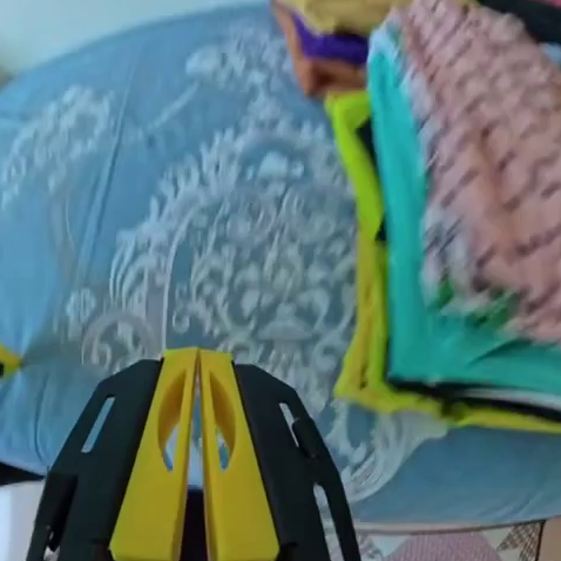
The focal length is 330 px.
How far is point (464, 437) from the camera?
279mm

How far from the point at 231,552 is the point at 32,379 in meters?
0.410

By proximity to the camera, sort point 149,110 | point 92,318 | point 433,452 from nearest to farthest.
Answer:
point 433,452 → point 92,318 → point 149,110

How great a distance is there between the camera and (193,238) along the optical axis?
16.01 inches

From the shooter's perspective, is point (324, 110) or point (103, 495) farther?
point (324, 110)

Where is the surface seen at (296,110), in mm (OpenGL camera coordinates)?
(36, 272, -514)

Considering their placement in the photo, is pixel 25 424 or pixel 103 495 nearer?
pixel 103 495

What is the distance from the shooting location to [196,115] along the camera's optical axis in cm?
53.5

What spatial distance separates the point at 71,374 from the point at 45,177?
1.353 feet

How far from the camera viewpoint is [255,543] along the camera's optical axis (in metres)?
0.051

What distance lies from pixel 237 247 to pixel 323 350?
15.8 centimetres

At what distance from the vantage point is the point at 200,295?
366 millimetres

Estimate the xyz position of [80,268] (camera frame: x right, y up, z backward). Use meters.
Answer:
(-0.270, 0.029, -0.400)

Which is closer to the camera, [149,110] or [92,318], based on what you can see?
[92,318]

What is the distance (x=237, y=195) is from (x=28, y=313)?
13.12 inches

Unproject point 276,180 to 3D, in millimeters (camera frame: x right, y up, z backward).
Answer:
(-2, 134, -443)

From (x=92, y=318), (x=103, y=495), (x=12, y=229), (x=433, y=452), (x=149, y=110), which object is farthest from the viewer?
(x=149, y=110)

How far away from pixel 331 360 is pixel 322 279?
3.57 inches

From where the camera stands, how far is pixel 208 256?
392mm

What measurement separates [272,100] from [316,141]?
0.430ft

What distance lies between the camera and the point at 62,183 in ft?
1.615

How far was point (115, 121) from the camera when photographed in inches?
22.16

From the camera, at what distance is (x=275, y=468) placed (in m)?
0.069
